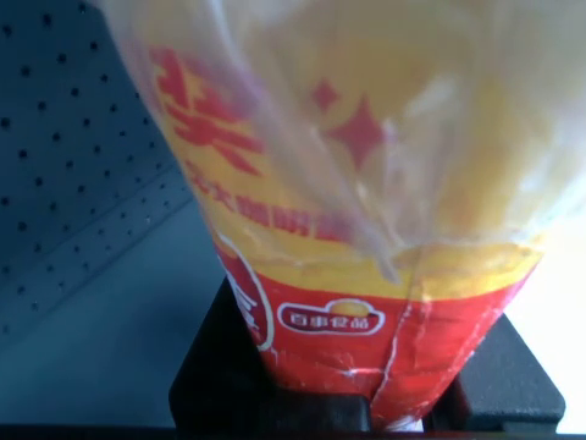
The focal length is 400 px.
Okay, point [50, 203] versus point [180, 202]: which one's closer to the camera? Answer: point [50, 203]
Which is nearer in depth, point [184, 302] or point [17, 64]? Answer: point [17, 64]
need distance point [92, 62] to point [180, 202]
Measure in millimetres. Answer: about 178 millimeters
Camera-to-point [175, 320] range in millimetres? Answer: about 362 millimeters
please estimate depth for point [92, 62]
Measure in millimetres. Answer: about 281 millimeters
distance from point [50, 203] to point [17, 64] in millimetres? Answer: about 104 millimeters
Could you estimate how far point [27, 61] is from the camera in millimetres? Answer: about 251 millimeters
Q: distance between point [184, 302] and point [175, 320] in millimetres? Answer: about 19 millimeters
